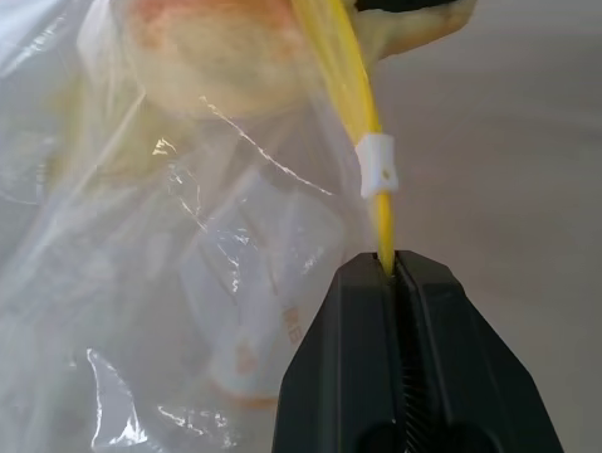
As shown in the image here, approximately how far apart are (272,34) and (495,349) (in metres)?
0.091

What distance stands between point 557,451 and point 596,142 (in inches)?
6.23

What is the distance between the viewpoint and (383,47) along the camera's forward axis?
0.443 ft

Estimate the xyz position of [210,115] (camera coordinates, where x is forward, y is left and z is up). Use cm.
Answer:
(13.7, 2.4, 3.0)

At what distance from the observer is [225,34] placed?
126mm

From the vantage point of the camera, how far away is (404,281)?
80 millimetres

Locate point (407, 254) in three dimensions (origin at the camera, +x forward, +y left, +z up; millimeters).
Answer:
(88, -19, -5)

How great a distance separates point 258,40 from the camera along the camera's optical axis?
12.3cm

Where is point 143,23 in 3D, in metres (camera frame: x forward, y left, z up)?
(0.138, 0.043, 0.056)

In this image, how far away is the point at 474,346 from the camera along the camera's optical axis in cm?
6.5

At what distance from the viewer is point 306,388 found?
6.4 cm

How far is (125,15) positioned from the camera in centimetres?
14.3

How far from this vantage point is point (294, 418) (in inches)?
2.40

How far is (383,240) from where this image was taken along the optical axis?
88 mm

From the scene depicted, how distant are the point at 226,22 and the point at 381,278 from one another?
0.080m
